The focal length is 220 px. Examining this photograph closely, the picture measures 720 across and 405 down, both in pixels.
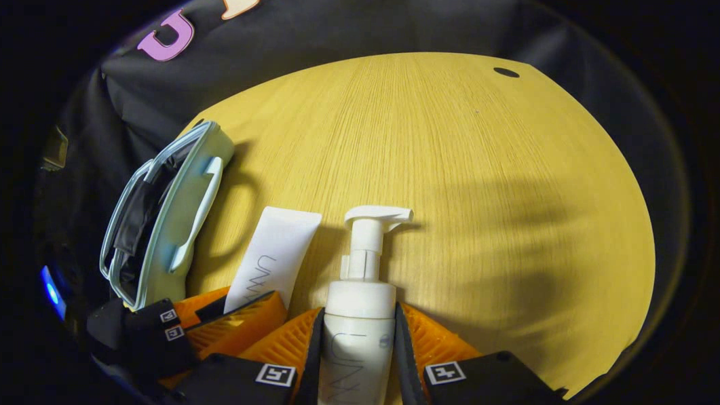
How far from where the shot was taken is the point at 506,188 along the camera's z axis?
16.3 cm

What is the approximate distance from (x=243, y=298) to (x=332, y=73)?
1.590 feet

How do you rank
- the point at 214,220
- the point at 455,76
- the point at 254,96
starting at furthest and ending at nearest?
the point at 254,96 → the point at 455,76 → the point at 214,220

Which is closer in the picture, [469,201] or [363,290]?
[363,290]

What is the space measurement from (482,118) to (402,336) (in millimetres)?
268

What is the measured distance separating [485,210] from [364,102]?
23.3 centimetres

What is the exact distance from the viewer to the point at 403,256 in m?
0.155

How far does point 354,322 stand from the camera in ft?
0.349

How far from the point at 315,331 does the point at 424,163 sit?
0.181 metres

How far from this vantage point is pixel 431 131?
0.724 feet

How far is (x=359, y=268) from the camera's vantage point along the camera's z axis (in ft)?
0.433

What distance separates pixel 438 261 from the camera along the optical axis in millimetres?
147

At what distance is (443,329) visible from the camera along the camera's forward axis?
0.317 feet

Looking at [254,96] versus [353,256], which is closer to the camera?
[353,256]

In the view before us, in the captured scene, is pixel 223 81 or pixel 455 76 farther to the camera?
pixel 223 81

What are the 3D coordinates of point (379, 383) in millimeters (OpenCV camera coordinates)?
(12, 124, 87)

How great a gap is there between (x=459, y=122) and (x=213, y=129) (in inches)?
12.33

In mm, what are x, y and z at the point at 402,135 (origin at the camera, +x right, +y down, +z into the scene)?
(46, -85, 226)

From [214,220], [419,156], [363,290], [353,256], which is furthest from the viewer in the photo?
[214,220]

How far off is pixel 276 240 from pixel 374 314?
3.41 inches

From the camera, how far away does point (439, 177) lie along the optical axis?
0.185 meters

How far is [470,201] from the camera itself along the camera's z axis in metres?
0.165

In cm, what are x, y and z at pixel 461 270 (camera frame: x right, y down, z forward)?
(7.5, 5.4, 13.8)
